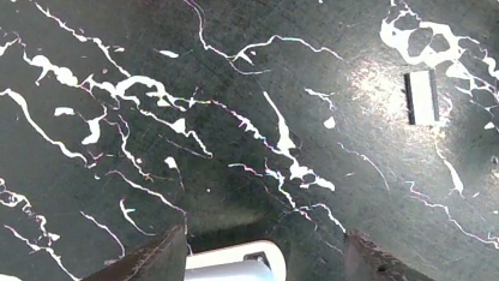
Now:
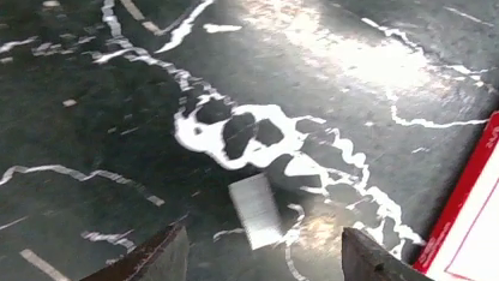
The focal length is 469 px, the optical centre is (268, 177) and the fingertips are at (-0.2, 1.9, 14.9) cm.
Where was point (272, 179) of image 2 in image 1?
[436, 76]
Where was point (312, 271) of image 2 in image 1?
[451, 153]
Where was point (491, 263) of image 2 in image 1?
out of view
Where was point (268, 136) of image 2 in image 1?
[438, 45]
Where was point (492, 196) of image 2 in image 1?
out of view
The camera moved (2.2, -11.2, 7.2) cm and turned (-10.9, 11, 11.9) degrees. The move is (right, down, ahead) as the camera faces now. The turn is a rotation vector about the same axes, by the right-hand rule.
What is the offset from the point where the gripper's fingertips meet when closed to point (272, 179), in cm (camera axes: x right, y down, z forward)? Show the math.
Same point in image 1: (436, 76)
Lens distortion: small
With the camera's turn undone = (436, 76) rotated by (10.9, -11, -11.9) degrees = (314, -40)
Parallax in y = -40 - 179 = -219 px
Pixels from centre = -40 - 177 = -217 px
Depth = (focal length · move down - pixels from centre · move ahead) / parallax = (469 · (-11.2) - (-217) · 7.2) / (-219) = (-5252.8 - (-1562.4)) / (-219) = -3690.4 / (-219) = 16.9 cm
Right of the camera = (x - centre x) · depth / focal length = (272 - 268) · 16.9 / 469 = 0.1 cm
Down from the camera = (y - centre y) · depth / focal length = (179 - 177) · 16.9 / 469 = 0.1 cm
From the fingertips = (right, down, depth) - fingertips = (0.1, 0.1, 16.9) - (-0.2, 1.9, 14.9) = (0.3, -1.8, 2.0) cm
Between the fingers? no
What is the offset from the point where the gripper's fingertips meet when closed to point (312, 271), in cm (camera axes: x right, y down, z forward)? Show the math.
Same point in image 1: (451, 153)
Lens distortion: small
With the camera's turn undone = (451, 153) rotated by (10.9, -11, -11.9) degrees = (340, 38)
Parallax in y = 38 - 271 = -233 px
Pixels from centre = 38 - 177 = -139 px
Depth = (focal length · move down - pixels from centre · move ahead) / parallax = (469 · (-11.2) - (-139) · 7.2) / (-233) = (-5252.8 - (-1000.8)) / (-233) = -4252 / (-233) = 18.2 cm
Right of the camera = (x - centre x) · depth / focal length = (312 - 268) · 18.2 / 469 = 1.7 cm
Down from the camera = (y - centre y) · depth / focal length = (271 - 177) · 18.2 / 469 = 3.6 cm
From the fingertips = (right, down, depth) - fingertips = (1.7, 3.6, 18.2) - (-0.2, 1.9, 14.9) = (1.9, 1.7, 3.3) cm
Between the fingers? no
